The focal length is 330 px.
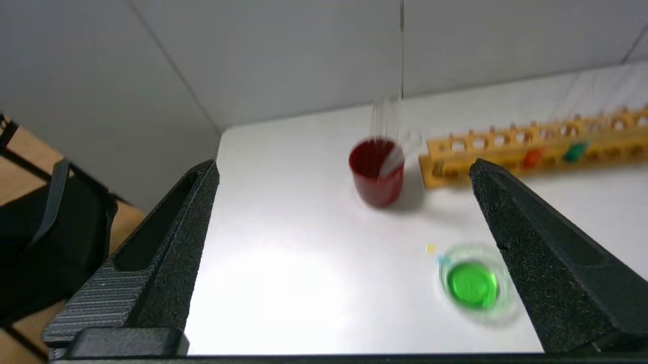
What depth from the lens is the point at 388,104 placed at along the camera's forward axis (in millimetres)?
658

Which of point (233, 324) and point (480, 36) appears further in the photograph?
point (480, 36)

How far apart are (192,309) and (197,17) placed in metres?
0.467

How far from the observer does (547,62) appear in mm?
588

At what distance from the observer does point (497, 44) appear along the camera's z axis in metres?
0.561

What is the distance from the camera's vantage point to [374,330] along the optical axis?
0.437 m

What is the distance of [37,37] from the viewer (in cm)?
55.0

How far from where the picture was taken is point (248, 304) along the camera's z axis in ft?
1.626

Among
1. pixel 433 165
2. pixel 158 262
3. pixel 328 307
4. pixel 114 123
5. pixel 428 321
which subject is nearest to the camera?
pixel 158 262

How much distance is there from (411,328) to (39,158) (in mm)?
2410

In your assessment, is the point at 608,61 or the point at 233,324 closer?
the point at 233,324

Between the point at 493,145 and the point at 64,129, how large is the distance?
2.908 ft

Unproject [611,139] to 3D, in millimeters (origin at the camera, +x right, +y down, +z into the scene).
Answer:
(387, -53, 429)

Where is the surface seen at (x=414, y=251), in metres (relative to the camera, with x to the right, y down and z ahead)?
(0.140, 0.107, 0.487)

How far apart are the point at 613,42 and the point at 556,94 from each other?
114 mm

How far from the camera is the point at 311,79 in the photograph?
624mm

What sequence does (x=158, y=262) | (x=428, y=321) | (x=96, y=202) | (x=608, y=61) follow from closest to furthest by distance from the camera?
(x=158, y=262) < (x=428, y=321) < (x=608, y=61) < (x=96, y=202)

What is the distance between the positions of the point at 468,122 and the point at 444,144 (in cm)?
16.1

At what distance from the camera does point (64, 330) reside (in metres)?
0.063

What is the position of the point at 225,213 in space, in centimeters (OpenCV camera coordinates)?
(-17.6, 6.2, 60.0)

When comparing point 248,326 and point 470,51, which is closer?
point 248,326

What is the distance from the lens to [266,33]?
546mm

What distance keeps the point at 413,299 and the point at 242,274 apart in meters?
0.267
